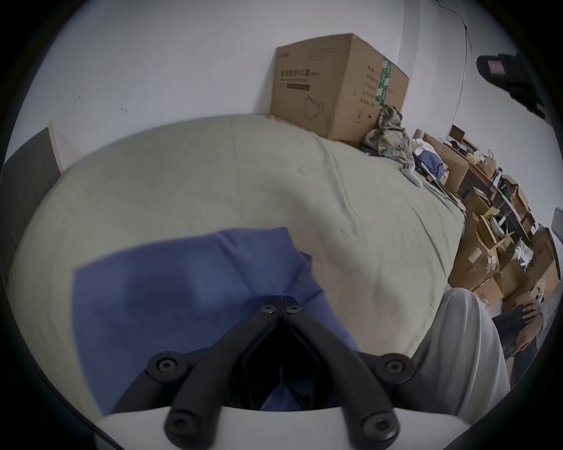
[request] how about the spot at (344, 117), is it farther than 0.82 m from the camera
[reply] no
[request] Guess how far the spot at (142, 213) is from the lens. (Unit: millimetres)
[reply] Roughly 207 mm from the viewpoint.
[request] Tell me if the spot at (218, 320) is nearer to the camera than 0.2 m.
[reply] yes
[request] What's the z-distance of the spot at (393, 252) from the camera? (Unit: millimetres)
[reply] Its depth is about 217 mm.
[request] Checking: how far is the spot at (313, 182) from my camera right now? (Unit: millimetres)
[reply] The camera is 325 mm from the spot at (313, 182).
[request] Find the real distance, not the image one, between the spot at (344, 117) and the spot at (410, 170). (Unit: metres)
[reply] My estimate is 0.34 m.
